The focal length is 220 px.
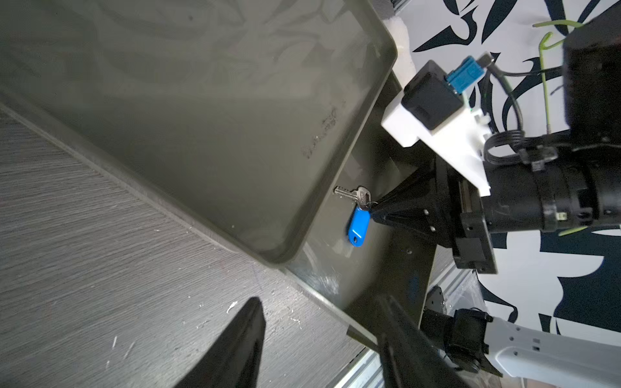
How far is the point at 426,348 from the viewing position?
6.5 centimetres

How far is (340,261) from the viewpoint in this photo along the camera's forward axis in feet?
0.725

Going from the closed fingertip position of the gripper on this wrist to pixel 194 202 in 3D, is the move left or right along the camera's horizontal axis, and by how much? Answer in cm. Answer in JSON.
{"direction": "left", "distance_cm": 5.2}

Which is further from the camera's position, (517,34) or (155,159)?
(517,34)

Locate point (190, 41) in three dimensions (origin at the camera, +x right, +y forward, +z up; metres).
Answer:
(-0.059, 0.101, 0.064)

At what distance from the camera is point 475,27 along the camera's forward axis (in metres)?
0.555

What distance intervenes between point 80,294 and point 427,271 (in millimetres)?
344

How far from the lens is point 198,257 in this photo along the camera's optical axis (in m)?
0.270

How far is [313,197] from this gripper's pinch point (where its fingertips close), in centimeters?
5.5

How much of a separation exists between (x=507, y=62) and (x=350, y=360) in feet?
2.323

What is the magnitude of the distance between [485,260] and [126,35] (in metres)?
0.242

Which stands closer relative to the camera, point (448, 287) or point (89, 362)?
point (89, 362)

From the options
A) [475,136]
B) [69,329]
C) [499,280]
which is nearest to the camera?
[475,136]

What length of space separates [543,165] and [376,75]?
132 mm

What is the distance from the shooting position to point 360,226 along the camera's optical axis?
0.229 meters

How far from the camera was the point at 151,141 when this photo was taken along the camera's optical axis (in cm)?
8.6

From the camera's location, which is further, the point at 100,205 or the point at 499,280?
the point at 499,280

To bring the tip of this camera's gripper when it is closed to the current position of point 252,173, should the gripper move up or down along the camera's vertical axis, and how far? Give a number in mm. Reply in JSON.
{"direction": "up", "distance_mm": 57}

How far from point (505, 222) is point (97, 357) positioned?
1.250ft

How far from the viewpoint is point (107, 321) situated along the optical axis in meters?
0.219

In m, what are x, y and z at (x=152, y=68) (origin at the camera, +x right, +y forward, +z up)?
(-0.069, 0.091, 0.047)

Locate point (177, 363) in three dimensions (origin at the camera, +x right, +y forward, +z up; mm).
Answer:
(-158, 245, -187)

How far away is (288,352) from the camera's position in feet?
1.046

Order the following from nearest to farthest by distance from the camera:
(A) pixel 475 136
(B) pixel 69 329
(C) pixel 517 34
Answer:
1. (A) pixel 475 136
2. (B) pixel 69 329
3. (C) pixel 517 34

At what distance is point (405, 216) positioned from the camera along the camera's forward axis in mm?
213

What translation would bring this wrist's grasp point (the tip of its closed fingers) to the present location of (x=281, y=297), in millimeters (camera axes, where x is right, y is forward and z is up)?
(-53, 228, -105)

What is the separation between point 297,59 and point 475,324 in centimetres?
50.5
